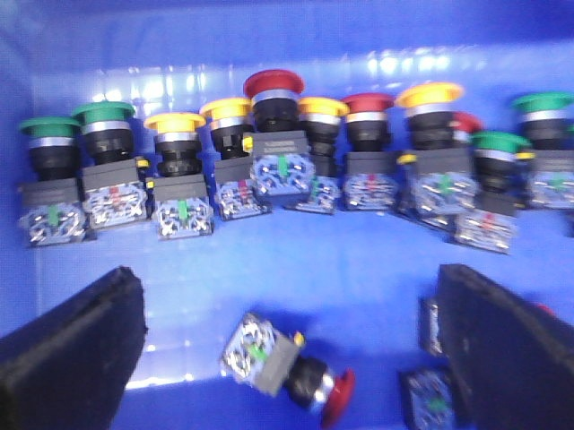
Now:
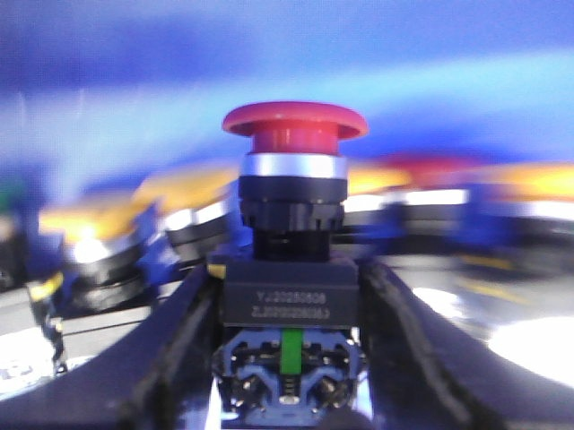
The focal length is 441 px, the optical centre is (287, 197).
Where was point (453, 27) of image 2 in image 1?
[395, 25]
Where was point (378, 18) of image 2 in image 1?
[350, 19]
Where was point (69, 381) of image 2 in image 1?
on the gripper
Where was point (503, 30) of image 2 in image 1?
[426, 29]
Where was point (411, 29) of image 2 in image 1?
[370, 25]
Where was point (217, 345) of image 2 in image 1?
on the gripper
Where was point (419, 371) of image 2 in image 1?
on the gripper
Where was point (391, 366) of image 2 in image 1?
on the gripper
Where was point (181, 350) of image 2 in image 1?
on the gripper
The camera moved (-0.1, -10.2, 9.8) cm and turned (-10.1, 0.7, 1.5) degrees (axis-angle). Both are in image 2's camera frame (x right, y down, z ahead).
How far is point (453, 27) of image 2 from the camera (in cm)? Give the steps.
Match in image 1: (395, 25)
Lens distortion: small
Without the rotation = (395, 25) rotated by (10.1, -0.7, -1.5) degrees = (393, -75)
Shift in y = -75 - 27 = -102 px
Pixels from centre = -75 - 197 = -272 px
Depth = (focal length * move down - pixels from centre * move ahead) / shift = (441 * (-10.2) - (-272) * 9.8) / (-102) = (-4498.2 - (-2665.6)) / (-102) = -1832.6 / (-102) = 18.0 cm
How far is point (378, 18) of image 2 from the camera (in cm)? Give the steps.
Match in image 1: (350, 19)
Lens distortion: small
Without the rotation = (350, 19) rotated by (10.1, -0.7, -1.5) degrees = (344, -81)
Shift in y = -81 - 18 = -99 px
Pixels from centre = -81 - 197 = -278 px
Depth = (focal length * move down - pixels from centre * move ahead) / shift = (441 * (-10.2) - (-278) * 9.8) / (-99) = (-4498.2 - (-2724.4)) / (-99) = -1773.8 / (-99) = 17.9 cm
